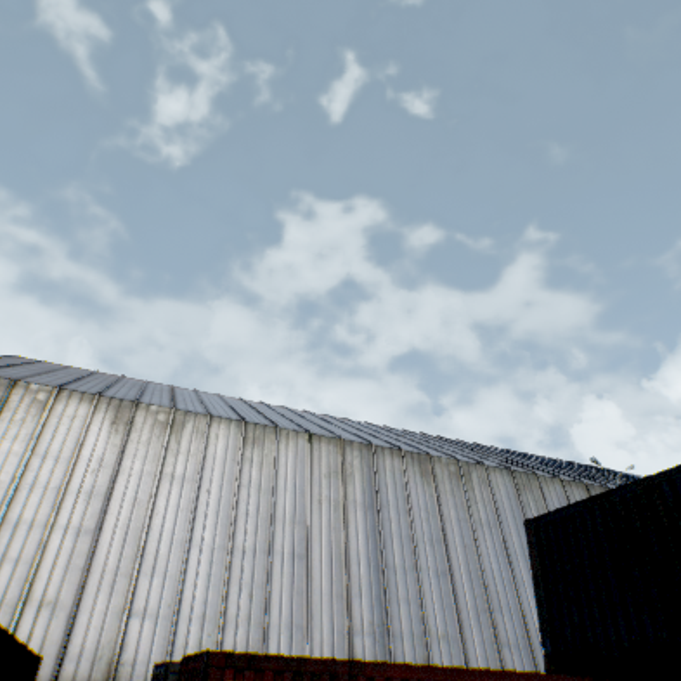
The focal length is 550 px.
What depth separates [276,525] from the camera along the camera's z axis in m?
21.4

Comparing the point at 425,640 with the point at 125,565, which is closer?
the point at 125,565

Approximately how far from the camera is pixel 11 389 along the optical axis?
68.9 feet

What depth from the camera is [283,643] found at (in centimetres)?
1909

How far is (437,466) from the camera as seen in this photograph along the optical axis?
25939mm

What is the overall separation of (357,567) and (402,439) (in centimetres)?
1089

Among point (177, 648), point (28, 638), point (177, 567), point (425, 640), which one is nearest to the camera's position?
point (28, 638)

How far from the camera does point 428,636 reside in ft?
68.3

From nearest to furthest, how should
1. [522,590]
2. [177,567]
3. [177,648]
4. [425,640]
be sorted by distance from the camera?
[177,648] < [177,567] < [425,640] < [522,590]

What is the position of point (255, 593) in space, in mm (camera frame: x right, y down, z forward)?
(-2785, 8259, 19724)

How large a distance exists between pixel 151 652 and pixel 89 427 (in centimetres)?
781

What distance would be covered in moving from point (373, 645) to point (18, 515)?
1230 cm

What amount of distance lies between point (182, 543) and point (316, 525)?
490 centimetres

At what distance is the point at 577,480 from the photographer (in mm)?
28874

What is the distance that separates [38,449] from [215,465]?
20.0 ft

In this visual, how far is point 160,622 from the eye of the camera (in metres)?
18.2

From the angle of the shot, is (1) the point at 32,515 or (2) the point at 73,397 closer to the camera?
(1) the point at 32,515

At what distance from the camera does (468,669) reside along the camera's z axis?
32.9ft

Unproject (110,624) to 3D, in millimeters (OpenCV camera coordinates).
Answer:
(-6751, 8231, 17684)

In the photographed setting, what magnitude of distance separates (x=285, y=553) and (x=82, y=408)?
9.24 metres

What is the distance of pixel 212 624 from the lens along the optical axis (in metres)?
18.7

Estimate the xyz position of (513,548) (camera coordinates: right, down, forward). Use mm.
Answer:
(7336, 8621, 24634)

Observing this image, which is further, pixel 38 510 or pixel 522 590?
pixel 522 590
